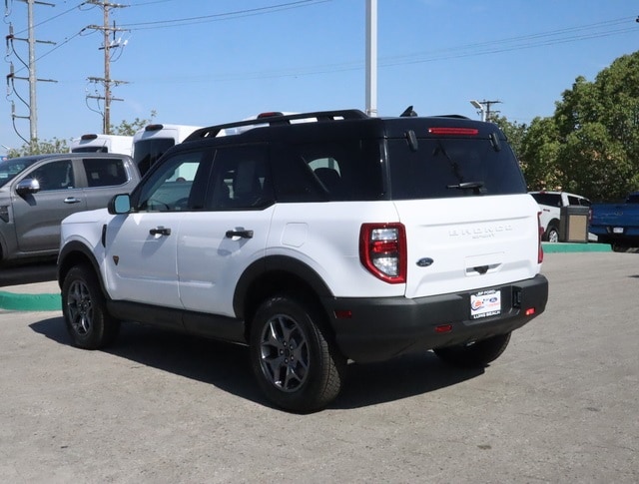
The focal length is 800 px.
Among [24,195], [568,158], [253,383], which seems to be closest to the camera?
[253,383]

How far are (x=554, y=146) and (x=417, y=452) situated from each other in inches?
1265

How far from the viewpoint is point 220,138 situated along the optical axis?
258 inches

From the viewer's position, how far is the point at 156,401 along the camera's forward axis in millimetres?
6055

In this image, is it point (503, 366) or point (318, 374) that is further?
point (503, 366)

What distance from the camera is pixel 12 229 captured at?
1176 cm

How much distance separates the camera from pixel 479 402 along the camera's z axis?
19.2 ft

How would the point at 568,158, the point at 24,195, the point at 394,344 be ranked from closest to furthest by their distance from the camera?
the point at 394,344 → the point at 24,195 → the point at 568,158

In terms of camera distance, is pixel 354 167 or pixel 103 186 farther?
pixel 103 186

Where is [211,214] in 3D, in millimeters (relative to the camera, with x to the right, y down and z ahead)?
(-860, -222, 6355)

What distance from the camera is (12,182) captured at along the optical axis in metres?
11.9

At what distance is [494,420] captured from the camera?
5410 millimetres

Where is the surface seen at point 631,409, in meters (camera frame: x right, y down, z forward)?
(2.19, 1.18, 5.61)

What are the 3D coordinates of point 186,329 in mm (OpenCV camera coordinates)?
(-1101, 726, 6609)

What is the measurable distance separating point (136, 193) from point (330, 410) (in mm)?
2902

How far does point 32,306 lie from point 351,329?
6631 mm

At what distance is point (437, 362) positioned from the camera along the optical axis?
7230mm

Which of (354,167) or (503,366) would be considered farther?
(503,366)

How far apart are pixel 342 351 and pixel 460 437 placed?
3.09ft

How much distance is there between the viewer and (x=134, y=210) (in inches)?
288

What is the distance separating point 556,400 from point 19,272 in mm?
9387

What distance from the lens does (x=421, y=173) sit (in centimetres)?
550

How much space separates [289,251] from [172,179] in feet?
7.09
